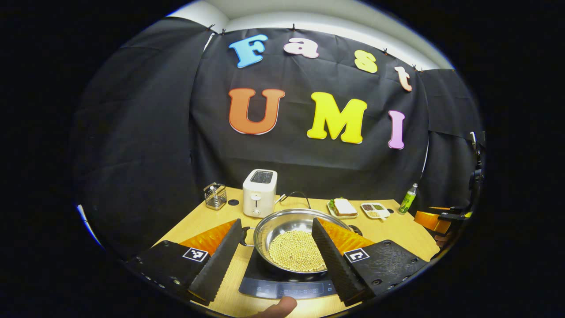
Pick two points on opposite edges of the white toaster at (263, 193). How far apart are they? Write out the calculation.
True size: about 11.6 cm
Edge pixels: (243, 191), (275, 195)
Size in pixels = sqrt((275 - 243)^2 + (195 - 191)^2) = 32 px
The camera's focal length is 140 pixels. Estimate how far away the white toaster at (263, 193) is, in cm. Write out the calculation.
Depth = focal length * true size / size in pixels = 140 * 11.6 / 32 = 50.8 cm
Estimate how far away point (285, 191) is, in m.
0.78
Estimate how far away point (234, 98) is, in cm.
67.4
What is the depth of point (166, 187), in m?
0.54
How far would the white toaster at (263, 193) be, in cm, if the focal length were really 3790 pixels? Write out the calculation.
Depth = focal length * true size / size in pixels = 3790 * 11.6 / 32 = 1373.9 cm
